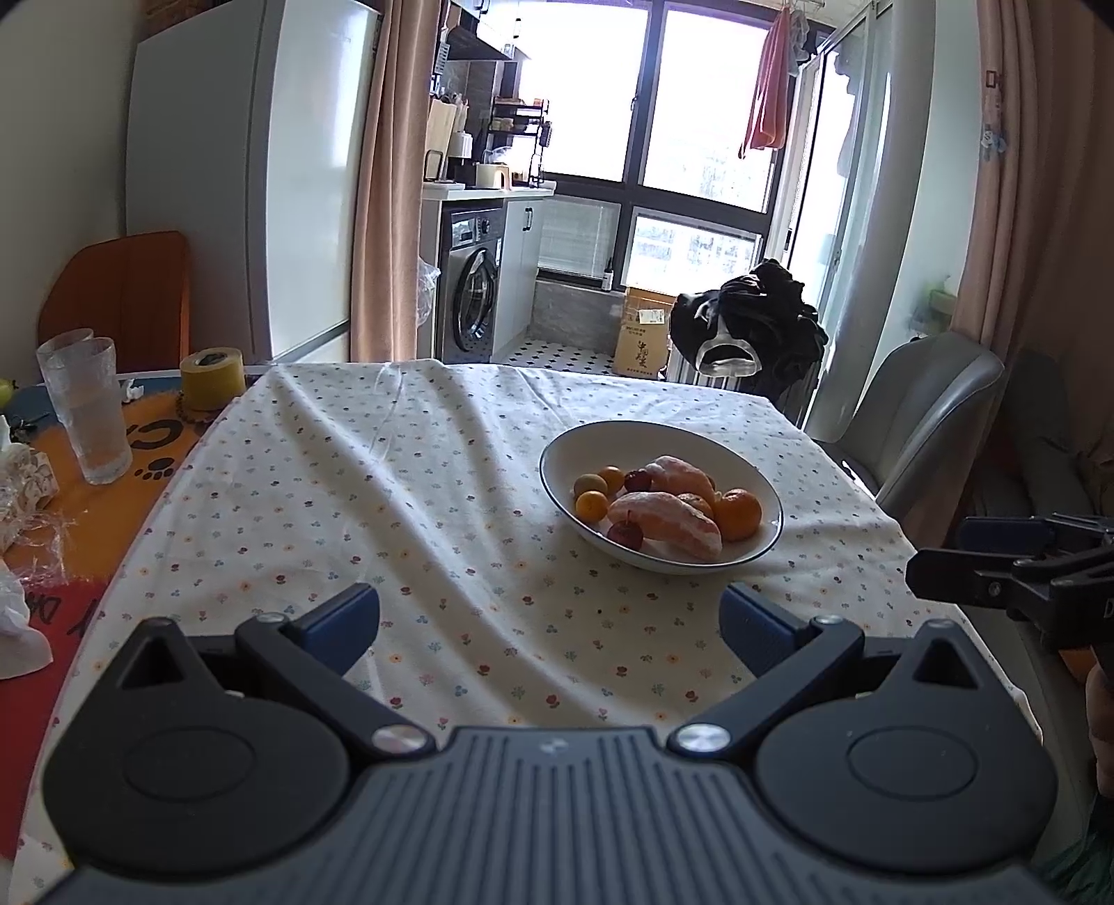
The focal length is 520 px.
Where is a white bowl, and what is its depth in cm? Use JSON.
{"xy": [624, 444], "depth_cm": 49.5}
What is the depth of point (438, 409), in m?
0.56
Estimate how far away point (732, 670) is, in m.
0.31
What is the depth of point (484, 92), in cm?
241.6
